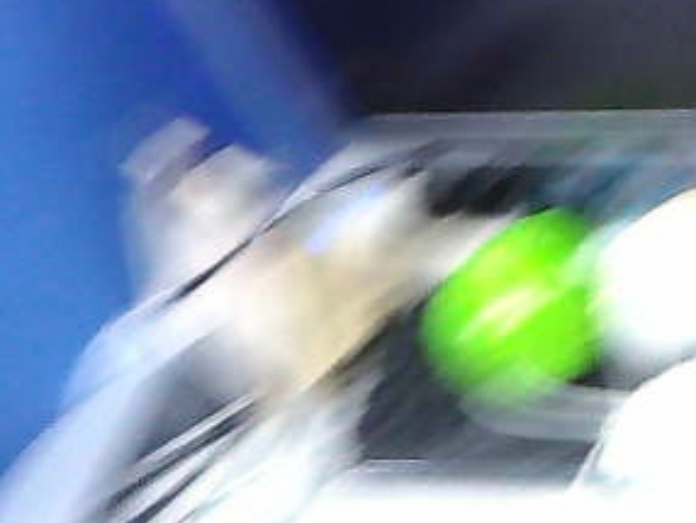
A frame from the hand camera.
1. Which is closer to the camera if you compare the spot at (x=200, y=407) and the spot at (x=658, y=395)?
the spot at (x=658, y=395)
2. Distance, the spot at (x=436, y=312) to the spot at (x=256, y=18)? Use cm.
30.6 centimeters
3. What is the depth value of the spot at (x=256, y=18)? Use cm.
83.8 centimeters
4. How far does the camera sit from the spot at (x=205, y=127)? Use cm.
85.7 centimeters
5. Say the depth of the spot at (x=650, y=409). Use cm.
47.6 centimeters
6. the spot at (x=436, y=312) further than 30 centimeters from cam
yes
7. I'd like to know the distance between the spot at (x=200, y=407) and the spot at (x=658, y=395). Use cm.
34.0 centimeters
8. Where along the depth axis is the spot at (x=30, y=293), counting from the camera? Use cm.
76.6 centimeters
